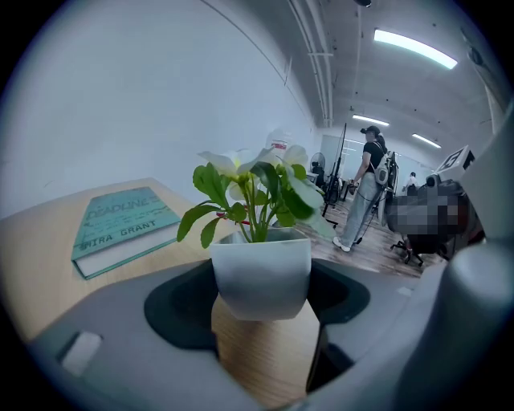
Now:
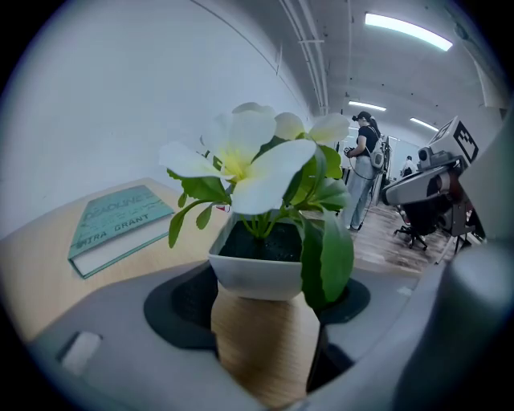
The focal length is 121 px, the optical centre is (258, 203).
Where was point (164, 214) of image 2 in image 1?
[171, 222]
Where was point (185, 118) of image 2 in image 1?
[193, 122]
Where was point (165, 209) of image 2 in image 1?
[171, 216]
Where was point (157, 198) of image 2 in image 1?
[163, 204]
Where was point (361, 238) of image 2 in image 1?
[359, 251]
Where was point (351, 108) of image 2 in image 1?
[354, 122]
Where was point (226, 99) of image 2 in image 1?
[235, 107]
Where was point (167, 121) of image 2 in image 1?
[175, 124]
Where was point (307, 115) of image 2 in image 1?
[312, 127]
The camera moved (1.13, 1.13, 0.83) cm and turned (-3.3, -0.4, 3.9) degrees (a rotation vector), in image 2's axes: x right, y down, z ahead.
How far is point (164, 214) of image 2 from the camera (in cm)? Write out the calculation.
Match in image 1: (171, 222)
Lens distortion: too large to triangulate
Depth by eye ≈ 14.9 cm
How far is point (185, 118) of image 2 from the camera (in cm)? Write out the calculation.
Match in image 1: (193, 122)
Lens distortion: too large to triangulate
Depth by eye ≈ 57.2 cm
